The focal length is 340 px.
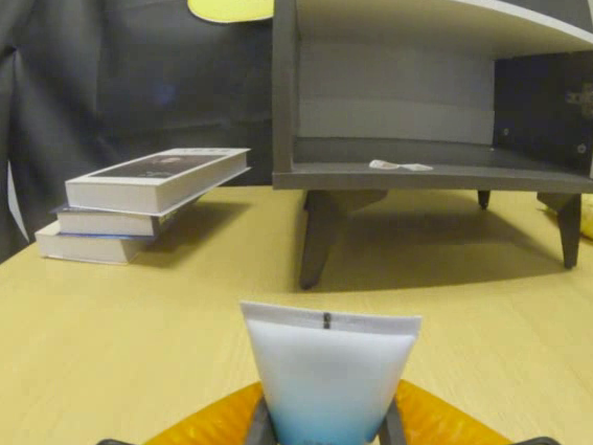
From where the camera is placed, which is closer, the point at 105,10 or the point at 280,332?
the point at 280,332

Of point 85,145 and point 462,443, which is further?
point 85,145

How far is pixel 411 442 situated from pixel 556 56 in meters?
0.38

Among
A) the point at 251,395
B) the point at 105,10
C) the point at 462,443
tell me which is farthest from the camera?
the point at 105,10

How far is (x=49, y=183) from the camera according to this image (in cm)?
56.1

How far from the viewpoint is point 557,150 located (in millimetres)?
250

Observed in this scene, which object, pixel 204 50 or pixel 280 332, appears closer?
pixel 280 332

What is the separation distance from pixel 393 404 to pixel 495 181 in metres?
0.18

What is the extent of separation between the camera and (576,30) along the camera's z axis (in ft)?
0.52

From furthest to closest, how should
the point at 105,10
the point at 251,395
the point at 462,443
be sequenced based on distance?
the point at 105,10 > the point at 251,395 > the point at 462,443

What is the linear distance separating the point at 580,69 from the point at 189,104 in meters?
0.57

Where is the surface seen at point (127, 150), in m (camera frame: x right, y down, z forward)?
(-0.330, -0.156, 0.576)

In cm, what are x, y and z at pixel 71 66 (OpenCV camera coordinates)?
(-46.4, -35.1, 49.3)

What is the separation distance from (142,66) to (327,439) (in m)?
0.66

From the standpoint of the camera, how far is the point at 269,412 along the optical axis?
0.339 ft

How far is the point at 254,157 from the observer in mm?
576

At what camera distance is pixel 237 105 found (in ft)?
1.78

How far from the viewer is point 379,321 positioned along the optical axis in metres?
0.08

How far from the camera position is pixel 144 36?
49.1 centimetres

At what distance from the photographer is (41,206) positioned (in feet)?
1.90

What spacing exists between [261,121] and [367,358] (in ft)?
1.75

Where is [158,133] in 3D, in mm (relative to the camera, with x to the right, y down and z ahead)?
(-258, -184, 563)

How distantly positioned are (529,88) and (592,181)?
0.16 metres
